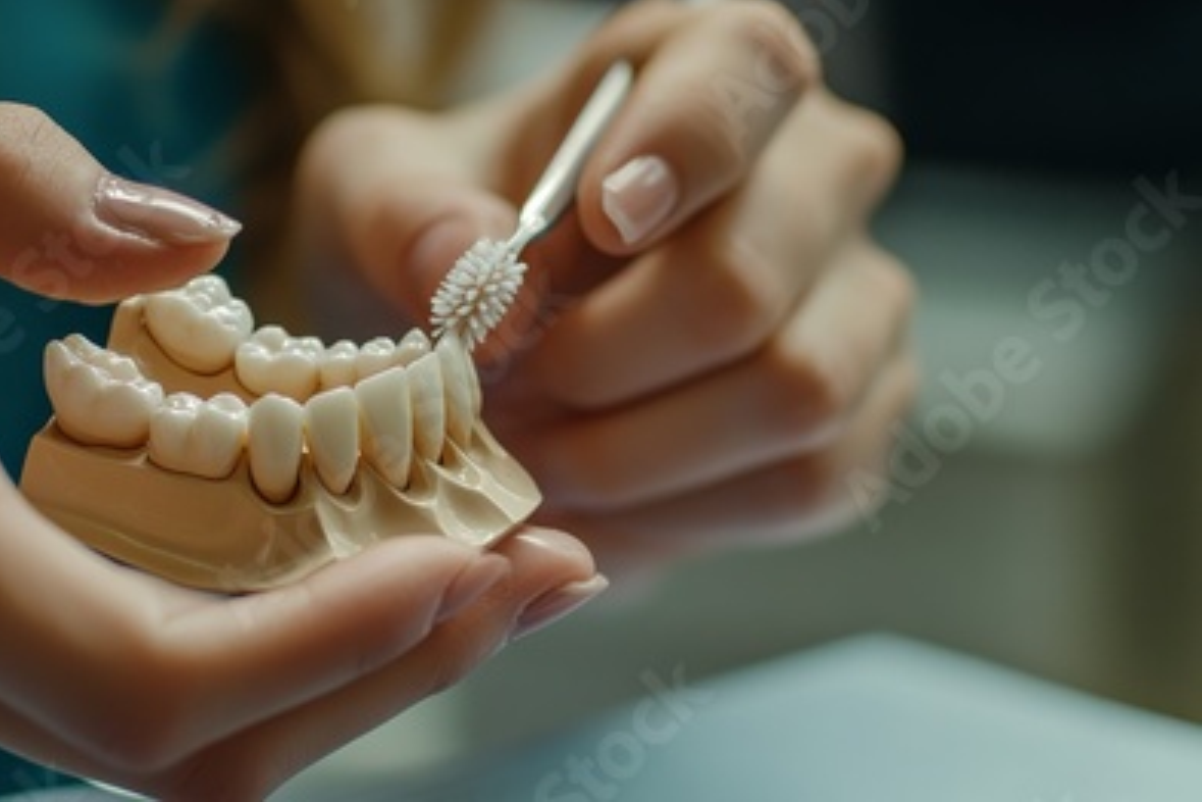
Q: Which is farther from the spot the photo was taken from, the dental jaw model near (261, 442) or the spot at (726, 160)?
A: The spot at (726, 160)
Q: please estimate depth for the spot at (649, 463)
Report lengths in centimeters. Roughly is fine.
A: About 43 centimetres
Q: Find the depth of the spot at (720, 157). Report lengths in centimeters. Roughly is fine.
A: About 41 centimetres
